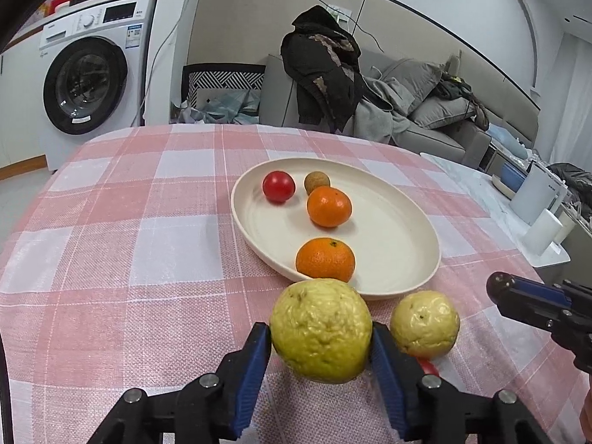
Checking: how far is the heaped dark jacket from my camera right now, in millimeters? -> 807
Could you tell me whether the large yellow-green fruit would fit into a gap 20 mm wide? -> no
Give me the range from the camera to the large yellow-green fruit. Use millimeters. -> 103
